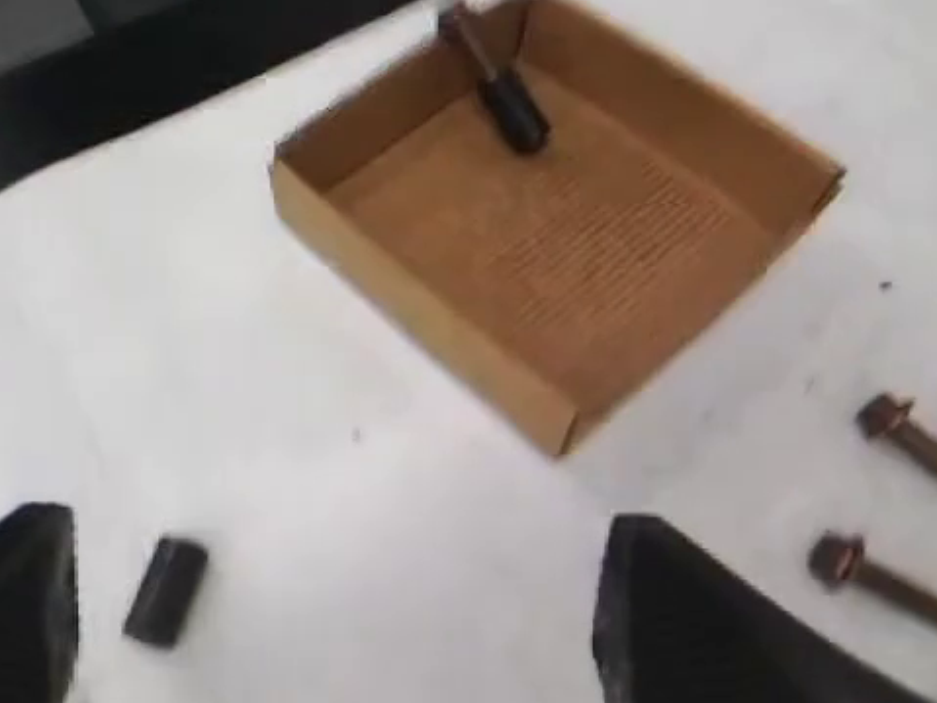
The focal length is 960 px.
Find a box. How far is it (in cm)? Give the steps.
Pixel: (407, 310)
Edge pixels: (406, 59), (710, 326)
Size in pixels = sqrt((710 - 406)**2 + (326 - 59)**2) = 405 px
Actual size ~ 16.3 cm
Depth = focal length * actual size / size in pixels = 960 * 16.3 / 405 = 38.6 cm
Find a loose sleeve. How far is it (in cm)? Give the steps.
Pixel: (167, 588)
Edge pixels: (146, 645), (190, 539)
Size in pixels = sqrt((190 - 146)**2 + (645 - 539)**2) = 115 px
Actual size ~ 3.5 cm
Depth = focal length * actual size / size in pixels = 960 * 3.5 / 115 = 29.2 cm
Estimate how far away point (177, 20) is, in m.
0.48
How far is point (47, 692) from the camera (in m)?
0.11
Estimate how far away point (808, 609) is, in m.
0.32
